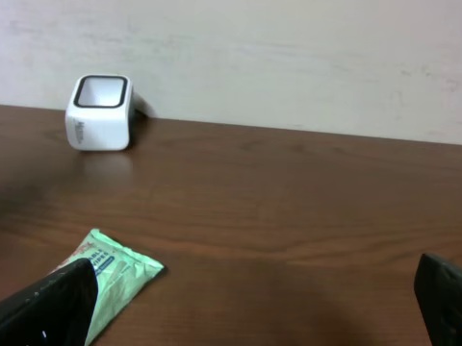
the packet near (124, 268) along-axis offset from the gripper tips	12.9 cm
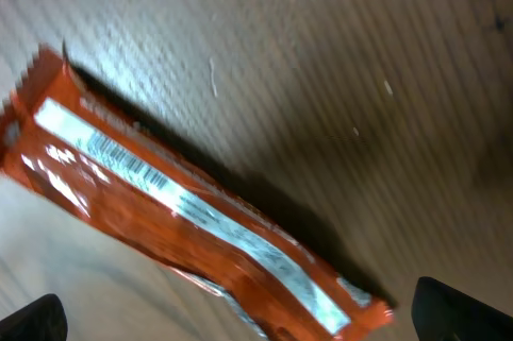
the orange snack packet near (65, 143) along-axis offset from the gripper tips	4.9 cm
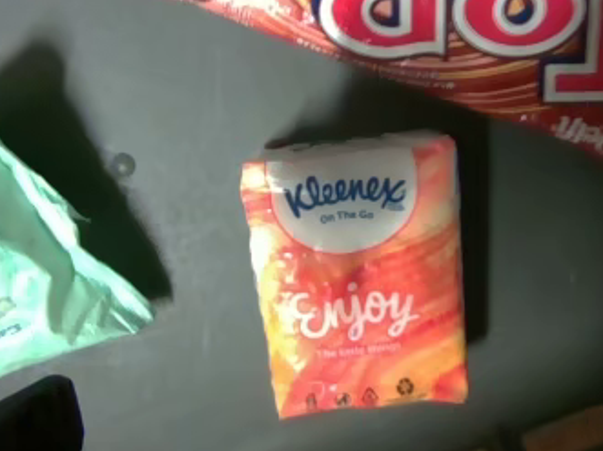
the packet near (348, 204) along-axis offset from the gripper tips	5.8 cm
